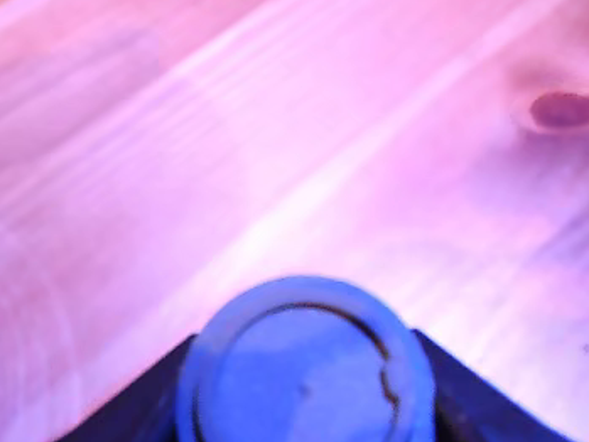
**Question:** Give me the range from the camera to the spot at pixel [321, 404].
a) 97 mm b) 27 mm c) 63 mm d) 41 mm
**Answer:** a) 97 mm

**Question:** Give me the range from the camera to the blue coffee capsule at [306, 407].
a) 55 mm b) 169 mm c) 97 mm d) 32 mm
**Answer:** c) 97 mm

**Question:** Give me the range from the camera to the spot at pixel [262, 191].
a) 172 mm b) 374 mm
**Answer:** a) 172 mm

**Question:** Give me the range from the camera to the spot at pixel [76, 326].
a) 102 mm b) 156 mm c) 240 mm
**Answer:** b) 156 mm

